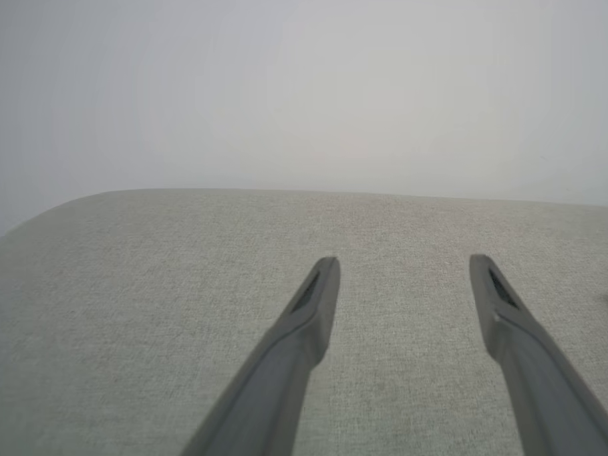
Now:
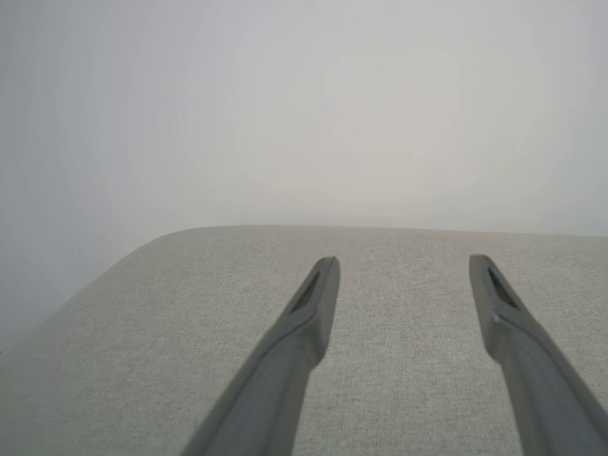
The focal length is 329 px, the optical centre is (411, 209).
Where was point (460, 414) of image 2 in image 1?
[413, 428]
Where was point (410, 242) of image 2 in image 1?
[364, 209]
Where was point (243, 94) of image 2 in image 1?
[161, 27]
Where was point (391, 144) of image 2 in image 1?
[347, 96]
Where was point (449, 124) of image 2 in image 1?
[413, 73]
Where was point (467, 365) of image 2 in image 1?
[423, 362]
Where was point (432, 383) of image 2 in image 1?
[379, 388]
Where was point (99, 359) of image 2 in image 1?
out of view
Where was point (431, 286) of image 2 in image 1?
[386, 262]
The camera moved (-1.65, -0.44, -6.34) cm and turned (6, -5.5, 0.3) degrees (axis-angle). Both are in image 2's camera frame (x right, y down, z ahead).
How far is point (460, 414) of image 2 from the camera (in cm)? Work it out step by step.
Same point in image 1: (413, 428)
Lens distortion: small
Corrected for the turn = (413, 428) rotated by (-6, 5.5, -0.3) degrees = (448, 483)
Disparity in y = 483 - 414 = 69 px
Pixels from centre = 483 - 209 = 274 px
Depth = (focal length × move down - pixels from centre × move ahead) / disparity = (329 × (-0.44) - 274 × (-6.34)) / 69 = (-144.76 - (-1737.16)) / 69 = 1592.4 / 69 = 23.1 cm
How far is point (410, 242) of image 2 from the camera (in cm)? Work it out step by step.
Same point in image 1: (364, 209)
Lens distortion: small
Corrected for the turn = (364, 209) rotated by (-6, 5.5, -0.3) degrees = (396, 244)
Disparity in x = 396 - 410 = -14 px
Pixels from centre = 396 - 411 = -15 px
Depth = (focal length × move right - pixels from centre × move ahead) / disparity = (329 × (-1.65) - (-15) × (-6.34)) / (-14) = (-542.85 - 95.1) / (-14) = -637.95 / (-14) = 45.6 cm
